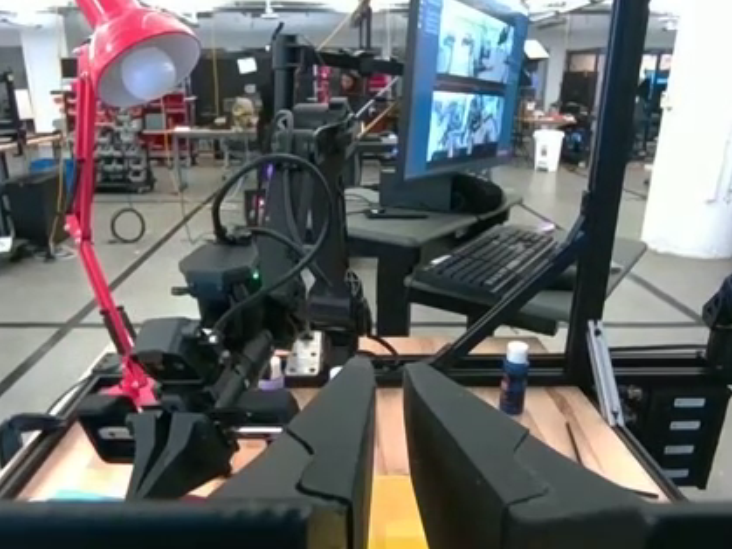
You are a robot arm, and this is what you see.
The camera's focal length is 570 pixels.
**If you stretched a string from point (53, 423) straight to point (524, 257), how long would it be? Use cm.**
Close to 85.2 centimetres.

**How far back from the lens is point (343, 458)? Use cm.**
It's roughly 6.7 centimetres from the lens.

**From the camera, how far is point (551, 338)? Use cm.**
Its depth is about 82.3 centimetres.

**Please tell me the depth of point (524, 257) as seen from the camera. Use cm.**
111.2 centimetres, roughly.

